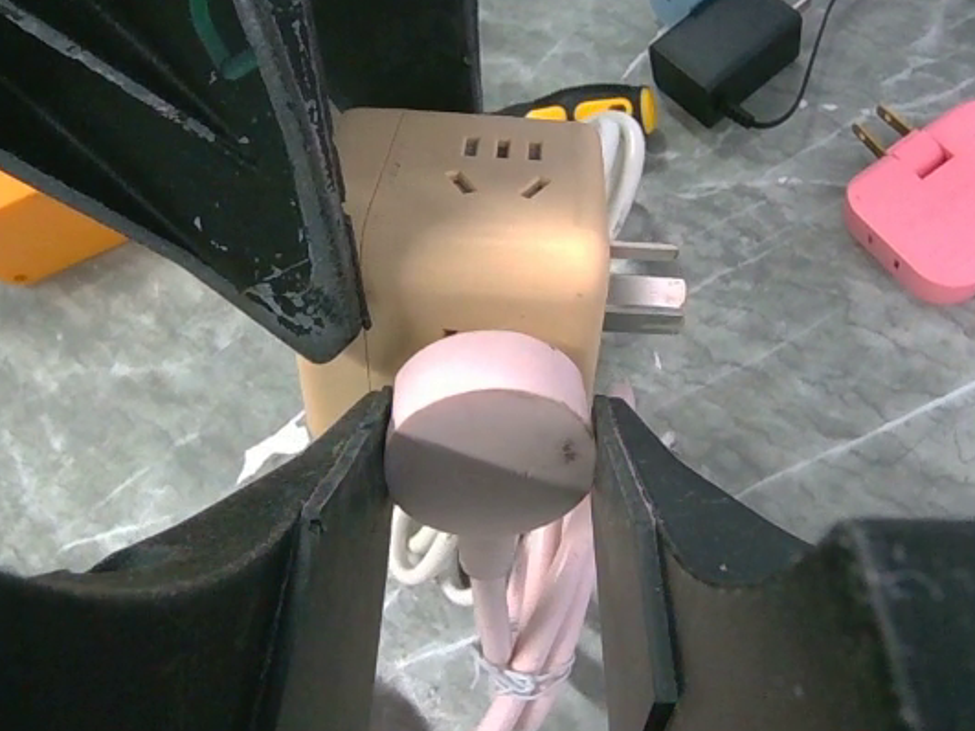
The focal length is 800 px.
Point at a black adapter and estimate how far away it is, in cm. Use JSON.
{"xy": [726, 50], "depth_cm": 30.1}
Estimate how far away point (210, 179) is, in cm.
12.2
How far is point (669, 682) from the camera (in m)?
0.069
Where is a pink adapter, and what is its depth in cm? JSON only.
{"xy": [963, 197], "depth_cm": 26.8}
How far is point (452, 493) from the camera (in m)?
0.132
